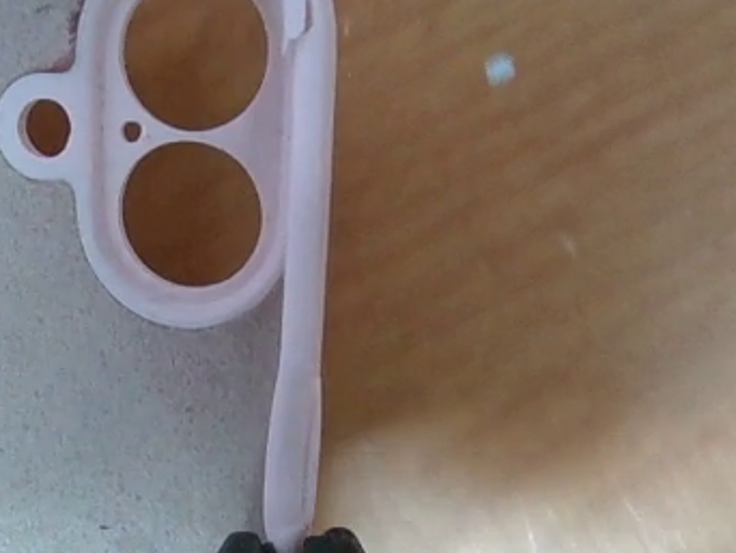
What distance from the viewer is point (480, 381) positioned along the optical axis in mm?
112

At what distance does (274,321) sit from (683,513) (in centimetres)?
5.9

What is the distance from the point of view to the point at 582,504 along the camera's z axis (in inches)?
4.51

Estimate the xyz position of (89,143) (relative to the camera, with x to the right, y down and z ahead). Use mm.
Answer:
(-34, -16, 100)

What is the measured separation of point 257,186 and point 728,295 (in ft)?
0.193

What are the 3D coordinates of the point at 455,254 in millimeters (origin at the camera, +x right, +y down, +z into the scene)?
(11, -3, 109)

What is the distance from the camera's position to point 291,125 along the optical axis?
3.80 inches

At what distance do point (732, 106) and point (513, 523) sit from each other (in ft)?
0.195

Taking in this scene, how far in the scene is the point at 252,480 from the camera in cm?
10.9

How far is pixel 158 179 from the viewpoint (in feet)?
0.355

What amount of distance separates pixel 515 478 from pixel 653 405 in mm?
20

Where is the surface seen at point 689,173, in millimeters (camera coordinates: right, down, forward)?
(38, -12, 104)

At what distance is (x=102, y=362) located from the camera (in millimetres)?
107

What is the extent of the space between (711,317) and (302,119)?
0.183 ft

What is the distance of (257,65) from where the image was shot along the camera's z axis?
102 mm

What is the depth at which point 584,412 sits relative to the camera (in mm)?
112

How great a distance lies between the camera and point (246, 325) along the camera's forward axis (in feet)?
0.342

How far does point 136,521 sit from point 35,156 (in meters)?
0.050
